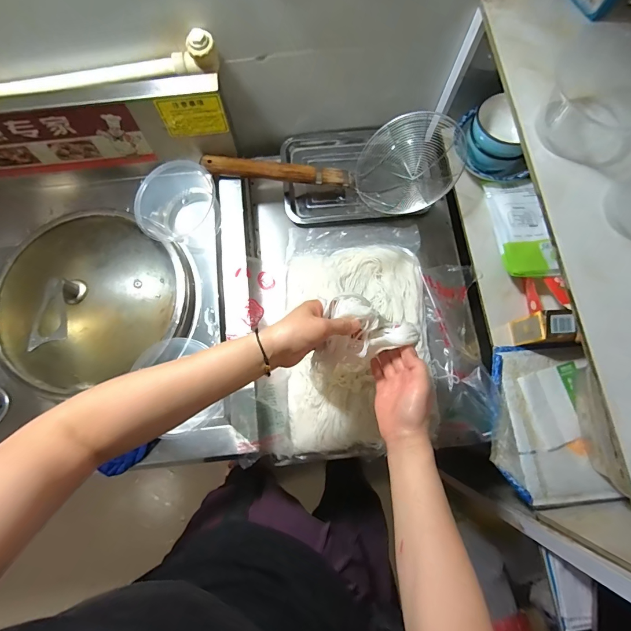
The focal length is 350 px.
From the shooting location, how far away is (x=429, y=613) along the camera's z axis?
289 millimetres

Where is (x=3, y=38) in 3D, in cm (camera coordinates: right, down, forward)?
(-47.7, -42.3, 52.9)

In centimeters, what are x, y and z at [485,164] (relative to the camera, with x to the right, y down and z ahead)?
(32.7, -29.1, 66.4)

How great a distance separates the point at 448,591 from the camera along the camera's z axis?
0.293 meters

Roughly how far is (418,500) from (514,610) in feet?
3.060

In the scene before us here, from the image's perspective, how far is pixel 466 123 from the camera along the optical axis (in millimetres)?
676

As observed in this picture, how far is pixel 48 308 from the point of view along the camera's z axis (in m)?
0.496

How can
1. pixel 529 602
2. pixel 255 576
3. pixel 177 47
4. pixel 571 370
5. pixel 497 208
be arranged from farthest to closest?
pixel 529 602 → pixel 497 208 → pixel 571 370 → pixel 177 47 → pixel 255 576

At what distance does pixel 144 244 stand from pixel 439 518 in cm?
57.8

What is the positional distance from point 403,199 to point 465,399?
0.401 meters

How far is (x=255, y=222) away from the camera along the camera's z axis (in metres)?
0.716

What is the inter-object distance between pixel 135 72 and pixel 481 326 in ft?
2.375

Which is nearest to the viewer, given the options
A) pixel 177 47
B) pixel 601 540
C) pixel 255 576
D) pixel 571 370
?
pixel 255 576

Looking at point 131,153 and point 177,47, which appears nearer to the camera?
point 177,47

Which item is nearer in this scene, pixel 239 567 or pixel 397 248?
pixel 239 567

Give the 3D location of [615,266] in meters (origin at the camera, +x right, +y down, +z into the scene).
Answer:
(0.371, -0.060, 0.428)

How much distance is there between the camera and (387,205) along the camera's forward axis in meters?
0.698

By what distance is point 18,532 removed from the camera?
23.1 cm

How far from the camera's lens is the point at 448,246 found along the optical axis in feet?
2.262

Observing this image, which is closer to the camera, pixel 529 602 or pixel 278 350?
pixel 278 350

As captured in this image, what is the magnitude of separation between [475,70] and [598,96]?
262 mm

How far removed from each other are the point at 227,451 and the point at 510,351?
20.39 inches

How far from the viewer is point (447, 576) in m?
0.301
